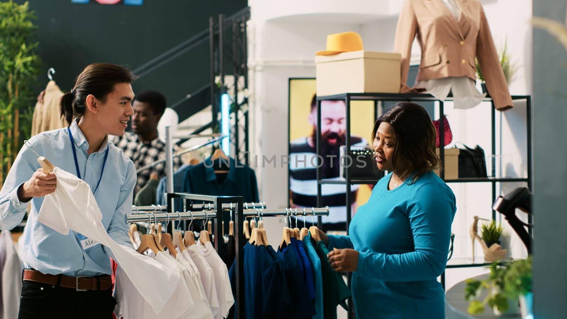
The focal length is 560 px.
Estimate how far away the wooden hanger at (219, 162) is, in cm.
433.2
